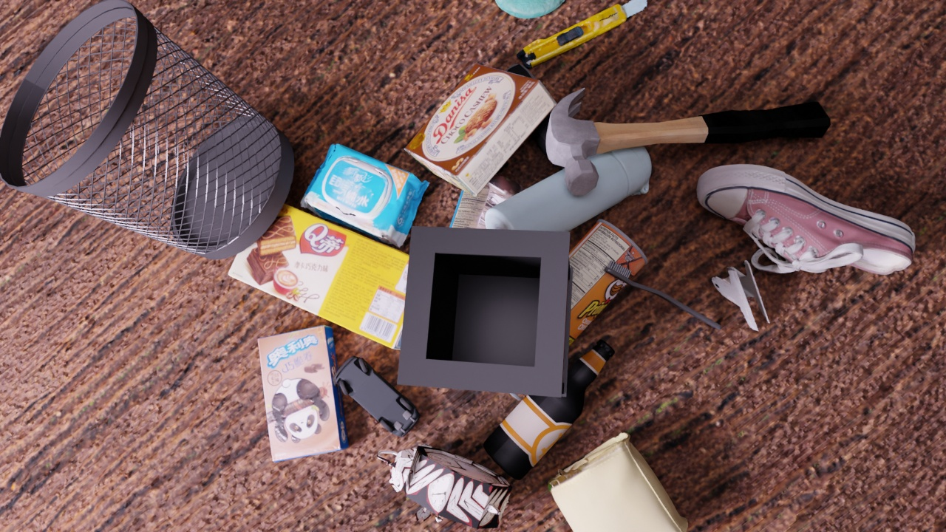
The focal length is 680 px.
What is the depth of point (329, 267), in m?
0.800
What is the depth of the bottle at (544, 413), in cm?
77.0
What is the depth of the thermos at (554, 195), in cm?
77.3
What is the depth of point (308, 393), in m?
0.810
